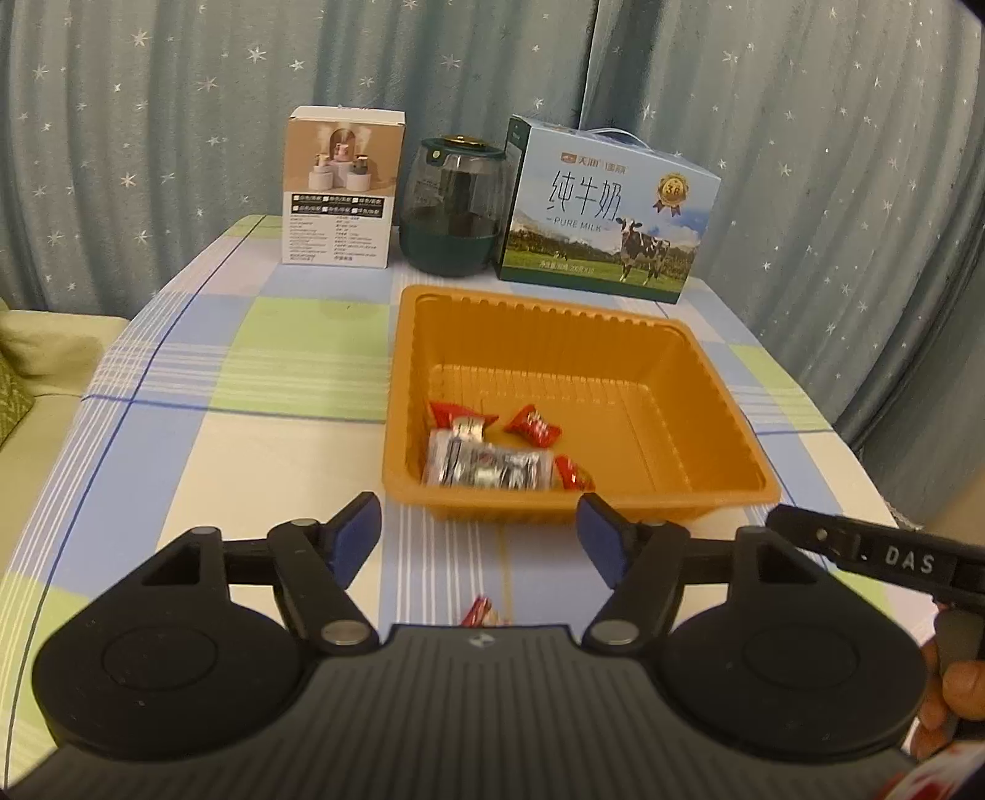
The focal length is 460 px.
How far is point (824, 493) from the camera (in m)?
0.367
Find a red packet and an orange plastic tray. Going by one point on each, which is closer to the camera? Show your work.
Red packet: at (528, 423), depth: about 35.0 cm
Orange plastic tray: at (641, 404), depth: about 41.8 cm
Comparison: 35.0 < 41.8
Answer: red packet
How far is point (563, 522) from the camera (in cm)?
30.1
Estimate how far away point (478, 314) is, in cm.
38.7
